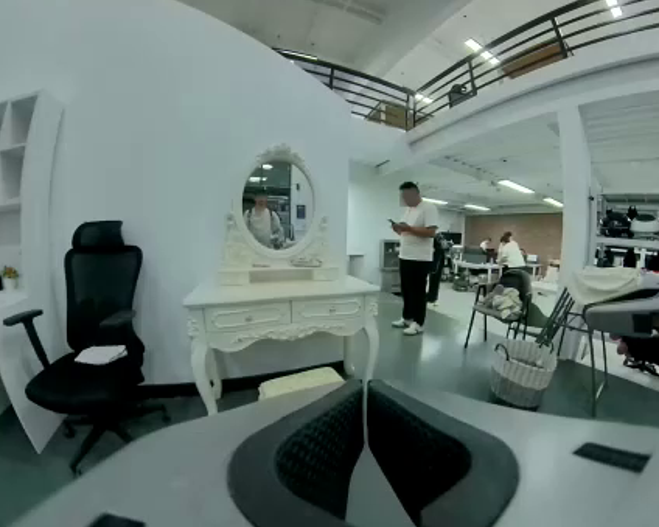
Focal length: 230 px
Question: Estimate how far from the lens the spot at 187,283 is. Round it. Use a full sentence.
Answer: The spot at 187,283 lies at roughly 131 centimetres from the camera.

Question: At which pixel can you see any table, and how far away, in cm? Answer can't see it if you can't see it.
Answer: 280,308, 111 centimetres

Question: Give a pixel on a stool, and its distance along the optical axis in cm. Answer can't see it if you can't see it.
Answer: 299,381, 94 centimetres

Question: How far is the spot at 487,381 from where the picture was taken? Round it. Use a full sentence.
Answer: Along the camera's viewing axis, the spot at 487,381 is 139 centimetres out.

